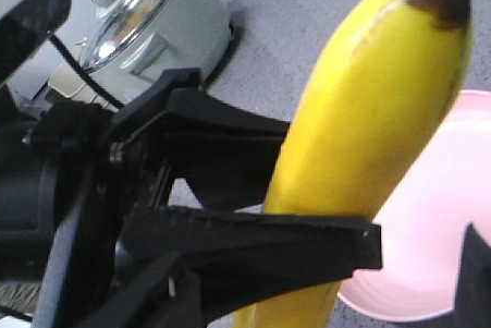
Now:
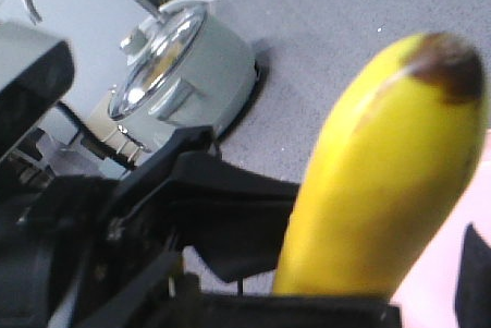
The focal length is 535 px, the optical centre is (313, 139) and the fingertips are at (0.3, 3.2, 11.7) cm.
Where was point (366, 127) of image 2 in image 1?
[364, 50]
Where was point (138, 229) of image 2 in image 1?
[138, 153]
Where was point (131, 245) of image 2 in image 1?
[130, 169]
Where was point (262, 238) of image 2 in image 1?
[251, 172]
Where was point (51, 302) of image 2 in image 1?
[57, 215]
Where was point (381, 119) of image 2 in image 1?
[378, 43]
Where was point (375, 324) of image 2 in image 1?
[357, 241]
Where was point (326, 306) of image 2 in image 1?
[314, 224]
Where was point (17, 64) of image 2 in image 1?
out of view
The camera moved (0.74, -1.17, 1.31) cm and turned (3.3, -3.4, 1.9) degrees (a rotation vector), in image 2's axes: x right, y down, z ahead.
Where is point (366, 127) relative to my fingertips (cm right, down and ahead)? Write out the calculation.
Same point in image 1: (364, 50)
Lens distortion: small
With the camera's turn undone = (364, 50) rotated by (-3.3, 3.4, -1.9) degrees = (393, 79)
Shift in y = 79 − 127 = -48 px
Pixels from centre = 79 − 139 = -60 px
Depth = (focal length × move down − pixels from centre × move ahead) / shift = (535 × (-1.17) − (-60) × 1.31) / (-48) = (-625.95 − (-78.6)) / (-48) = -547.35 / (-48) = 11.4 cm
Right of the camera = (x − centre x) × depth / focal length = (366 − 313) × 11.4 / 535 = 1.1 cm
Down from the camera = (y − centre y) × depth / focal length = (127 − 139) × 11.4 / 535 = -0.3 cm
Offset = (right, down, depth) − fingertips = (1.1, -0.3, 11.4) − (0.3, 3.2, 11.7) = (0.8, -3.5, -0.3) cm
Between the fingers? no
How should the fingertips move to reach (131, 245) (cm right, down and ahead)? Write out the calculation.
Same point in image 1: (130, 169)
Lens distortion: small
With the camera's turn undone = (130, 169) rotated by (-3.3, 3.4, -1.9) degrees = (166, 205)
Shift in y = 205 − 245 = -40 px
Pixels from centre = 205 − 139 = 66 px
Depth = (focal length × move down − pixels from centre × move ahead) / shift = (535 × (-1.17) − 66 × 1.31) / (-40) = (-625.95 − 86.46) / (-40) = -712.41 / (-40) = 17.8 cm
Right of the camera = (x − centre x) × depth / focal length = (131 − 313) × 17.8 / 535 = -6.1 cm
Down from the camera = (y − centre y) × depth / focal length = (245 − 139) × 17.8 / 535 = 3.5 cm
Offset = (right, down, depth) − fingertips = (-6.1, 3.5, 17.8) − (0.3, 3.2, 11.7) = (-6.4, 0.3, 6.1) cm
Between the fingers? no
